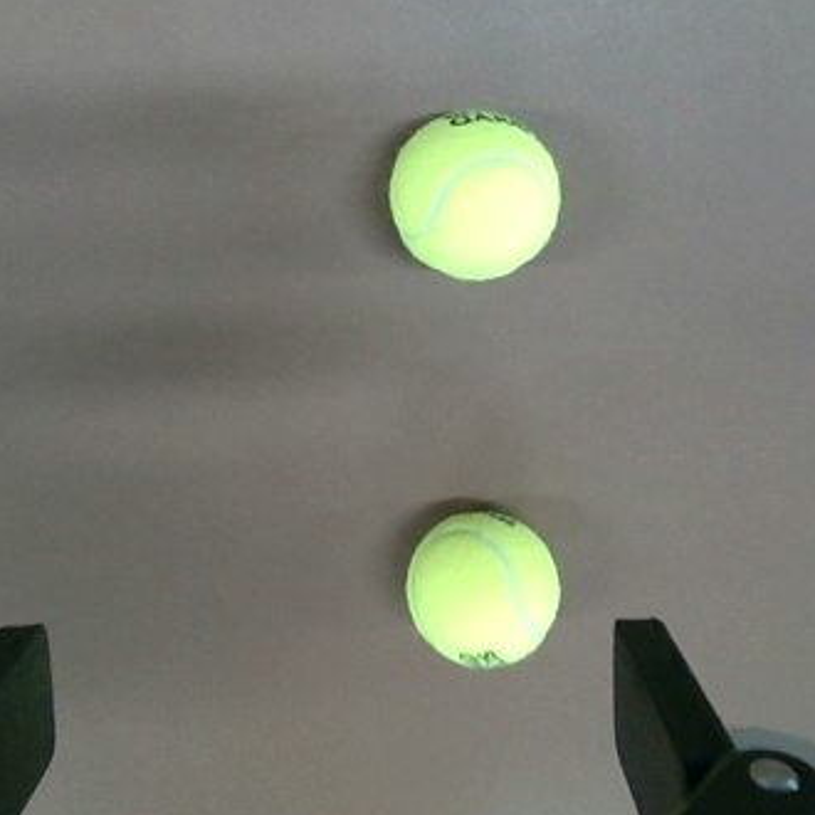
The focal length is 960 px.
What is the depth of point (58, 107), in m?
0.402
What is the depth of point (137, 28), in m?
0.395
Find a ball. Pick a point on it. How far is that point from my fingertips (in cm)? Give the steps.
Where the fingertips would meet: pixel (333, 638), depth ≈ 16.4 cm
Ball: pixel (475, 181), depth ≈ 35.6 cm
Forward = object depth − fingertip depth = 35.6 − 16.4 = 19.2 cm
Right of the fingertips ≈ 4.0 cm
Down from the fingertips ≈ -10.0 cm
Distance = √(forward² + right² + down²) = √(19.2² + 4.0² + (-10.0)²) = 22.0 cm
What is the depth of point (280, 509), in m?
0.451
